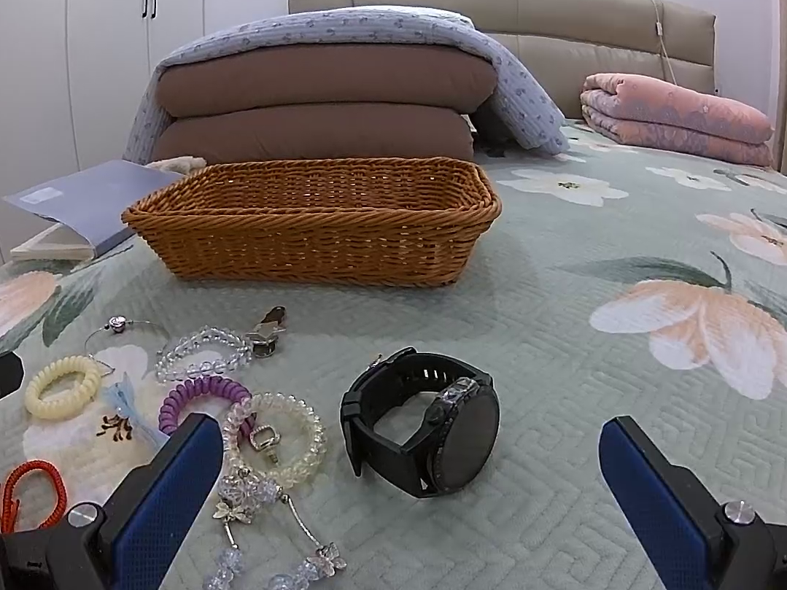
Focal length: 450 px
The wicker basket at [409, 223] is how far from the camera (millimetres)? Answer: 277
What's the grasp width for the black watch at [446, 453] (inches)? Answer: 2.6
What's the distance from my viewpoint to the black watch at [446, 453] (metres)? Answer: 0.151
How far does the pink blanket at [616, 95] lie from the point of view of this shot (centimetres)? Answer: 118.6
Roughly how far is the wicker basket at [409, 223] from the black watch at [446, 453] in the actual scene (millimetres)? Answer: 161
